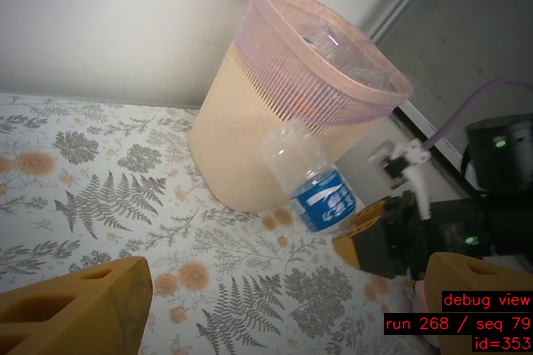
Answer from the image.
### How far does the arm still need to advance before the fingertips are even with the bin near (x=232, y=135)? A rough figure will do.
41 cm from the fingertips.

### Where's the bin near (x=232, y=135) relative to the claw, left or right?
Easy: left.

